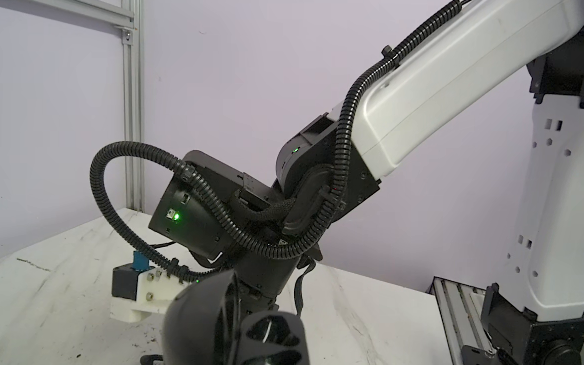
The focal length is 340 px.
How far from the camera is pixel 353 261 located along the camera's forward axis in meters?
0.75

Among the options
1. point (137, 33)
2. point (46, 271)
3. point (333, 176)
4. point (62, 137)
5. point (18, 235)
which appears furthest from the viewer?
point (137, 33)

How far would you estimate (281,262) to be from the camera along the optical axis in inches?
10.64

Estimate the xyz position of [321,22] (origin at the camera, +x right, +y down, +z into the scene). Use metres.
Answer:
(0.053, -0.275, 0.664)

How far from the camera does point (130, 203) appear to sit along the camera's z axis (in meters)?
0.84

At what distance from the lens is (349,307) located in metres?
0.56

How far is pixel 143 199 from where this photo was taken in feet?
2.78

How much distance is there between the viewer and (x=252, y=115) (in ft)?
2.41

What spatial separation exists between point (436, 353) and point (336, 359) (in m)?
0.16

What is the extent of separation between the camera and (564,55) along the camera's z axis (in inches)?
11.35

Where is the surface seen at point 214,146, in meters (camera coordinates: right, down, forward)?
(-0.179, -0.075, 0.771)

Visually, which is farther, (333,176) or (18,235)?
(18,235)

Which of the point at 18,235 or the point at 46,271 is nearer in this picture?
the point at 46,271

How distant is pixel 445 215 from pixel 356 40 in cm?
35.9

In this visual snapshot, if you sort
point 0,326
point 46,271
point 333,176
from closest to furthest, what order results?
point 333,176 → point 0,326 → point 46,271

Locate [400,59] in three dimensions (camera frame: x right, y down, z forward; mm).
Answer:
(81, -86, 271)

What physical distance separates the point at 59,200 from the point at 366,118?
2.125ft

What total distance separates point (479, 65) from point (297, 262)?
19.2cm

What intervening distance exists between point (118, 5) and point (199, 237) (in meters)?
0.65

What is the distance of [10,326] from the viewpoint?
388mm

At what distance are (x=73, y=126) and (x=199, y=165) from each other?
0.54 m

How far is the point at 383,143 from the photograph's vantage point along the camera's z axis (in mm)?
258

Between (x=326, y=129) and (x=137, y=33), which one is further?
(x=137, y=33)
